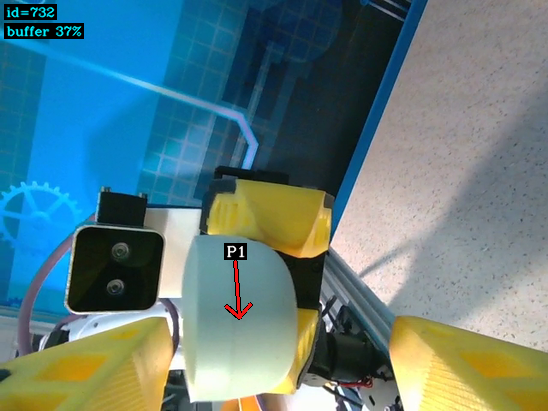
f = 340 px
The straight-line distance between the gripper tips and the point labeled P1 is 2.2 centimeters.
